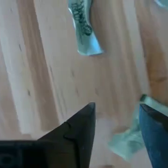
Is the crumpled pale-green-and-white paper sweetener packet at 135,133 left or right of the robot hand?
Right.

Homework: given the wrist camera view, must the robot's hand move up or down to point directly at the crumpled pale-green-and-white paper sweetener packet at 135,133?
Down.

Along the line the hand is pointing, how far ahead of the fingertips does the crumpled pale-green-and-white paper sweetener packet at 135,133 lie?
About 0.5 inches.

